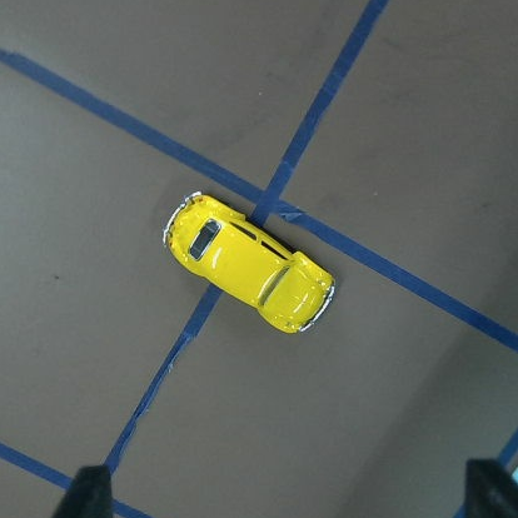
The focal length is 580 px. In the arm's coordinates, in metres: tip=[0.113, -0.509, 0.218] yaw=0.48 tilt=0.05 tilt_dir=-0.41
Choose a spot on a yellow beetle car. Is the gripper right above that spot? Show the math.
Yellow beetle car: at (209, 237)
Where the gripper would land: (250, 309)
Gap right in the picture ≈ -0.023 m
Gap up in the picture ≈ 0.046 m
Picture right, in the arm's axes = (cos(yaw), sin(yaw)) = (cos(0.48), sin(0.48)) = (0.887, 0.462)
Picture up, in the arm's axes = (-sin(yaw), cos(yaw)) = (-0.462, 0.887)
Move = gap right × picture right + gap up × picture up = -0.023 × (0.887, 0.462) + 0.046 × (-0.462, 0.887) = (-0.042, 0.030) m
Goal = tip + move = (0.113, -0.509) + (-0.042, 0.030) = (0.071, -0.479) m
Length of the move = √((-0.042)² + 0.030²) = 0.052 m
Lined up (within 0.02 m)? 0.052 ≥ 0.02, so no
